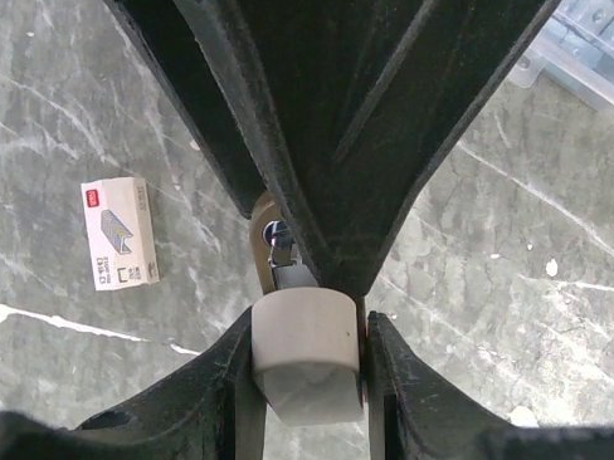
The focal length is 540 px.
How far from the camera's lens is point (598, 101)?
0.245 m

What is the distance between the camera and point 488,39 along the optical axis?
0.099m

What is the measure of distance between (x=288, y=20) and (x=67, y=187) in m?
0.245

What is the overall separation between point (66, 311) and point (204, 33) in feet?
0.842

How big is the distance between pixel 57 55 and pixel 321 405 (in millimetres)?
253

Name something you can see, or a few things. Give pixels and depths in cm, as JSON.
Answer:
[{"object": "stapler", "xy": [307, 371], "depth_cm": 10.9}]

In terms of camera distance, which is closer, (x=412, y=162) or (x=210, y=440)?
(x=210, y=440)

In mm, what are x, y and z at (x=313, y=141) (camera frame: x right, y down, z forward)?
(1, -16, 99)

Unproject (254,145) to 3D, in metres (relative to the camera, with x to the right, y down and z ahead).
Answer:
(-0.009, -0.015, 0.099)

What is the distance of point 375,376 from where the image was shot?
99 millimetres

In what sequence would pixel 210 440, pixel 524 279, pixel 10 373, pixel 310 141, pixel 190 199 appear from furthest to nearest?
pixel 10 373 > pixel 190 199 > pixel 524 279 > pixel 310 141 > pixel 210 440

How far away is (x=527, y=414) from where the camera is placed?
266mm

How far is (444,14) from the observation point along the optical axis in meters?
0.101

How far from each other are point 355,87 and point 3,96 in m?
0.267

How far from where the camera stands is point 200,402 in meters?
0.083

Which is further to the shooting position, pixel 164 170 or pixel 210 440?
pixel 164 170

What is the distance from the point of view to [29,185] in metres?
0.301

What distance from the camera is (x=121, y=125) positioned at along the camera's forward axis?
0.957 feet
